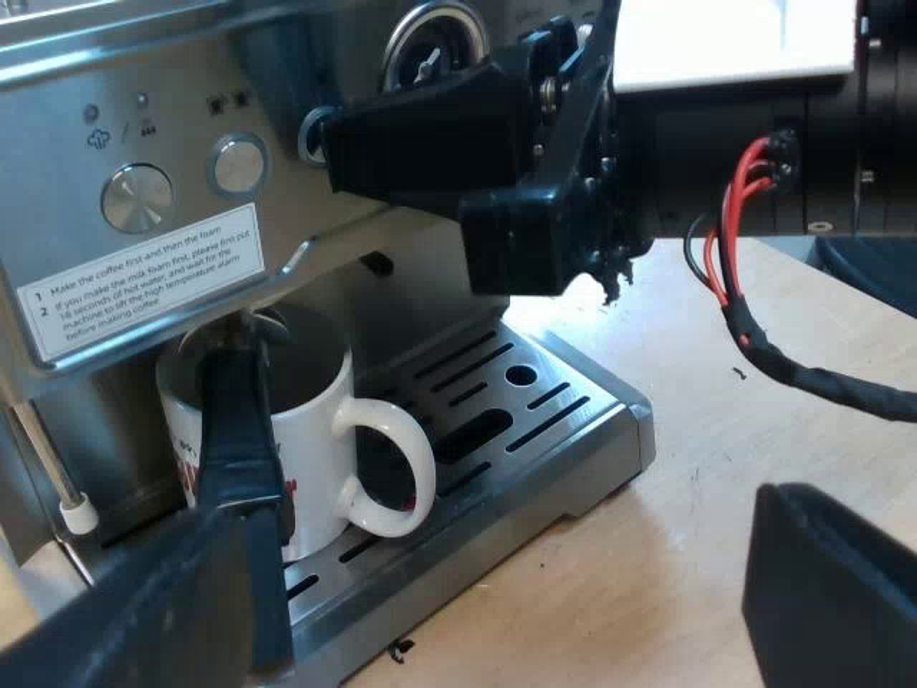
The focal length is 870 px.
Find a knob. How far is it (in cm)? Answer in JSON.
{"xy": [138, 201], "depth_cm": 22.8}
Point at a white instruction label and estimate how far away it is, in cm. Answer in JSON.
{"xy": [78, 307], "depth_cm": 23.2}
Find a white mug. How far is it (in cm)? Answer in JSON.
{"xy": [317, 412], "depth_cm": 35.3}
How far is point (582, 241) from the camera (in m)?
0.177
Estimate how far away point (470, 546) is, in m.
0.432
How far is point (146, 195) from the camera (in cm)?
22.9
